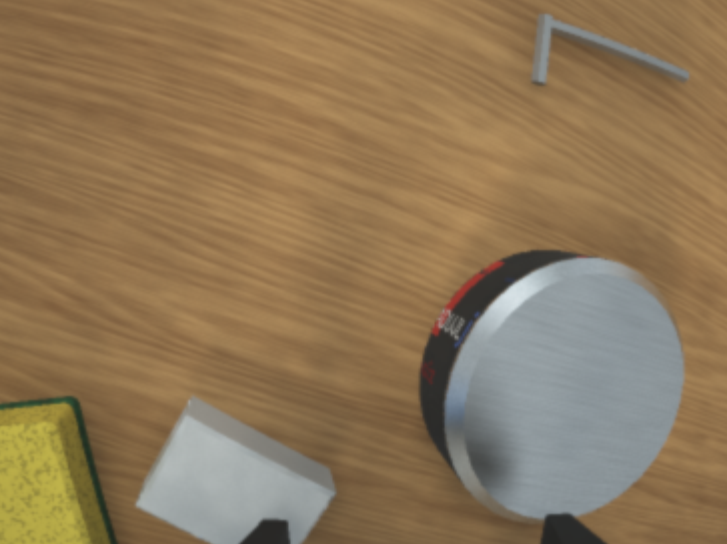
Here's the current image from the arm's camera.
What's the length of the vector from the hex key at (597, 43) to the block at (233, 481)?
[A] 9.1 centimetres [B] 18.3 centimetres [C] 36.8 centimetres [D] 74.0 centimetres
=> [B]
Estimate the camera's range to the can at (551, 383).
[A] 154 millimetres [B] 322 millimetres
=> [A]
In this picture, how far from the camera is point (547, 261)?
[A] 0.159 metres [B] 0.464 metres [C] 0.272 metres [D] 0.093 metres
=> [A]
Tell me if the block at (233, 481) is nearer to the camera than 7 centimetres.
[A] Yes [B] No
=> [B]
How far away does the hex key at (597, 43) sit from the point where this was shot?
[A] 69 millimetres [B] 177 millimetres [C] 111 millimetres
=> [B]
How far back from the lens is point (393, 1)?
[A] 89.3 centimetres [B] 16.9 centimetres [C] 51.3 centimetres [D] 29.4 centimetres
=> [B]
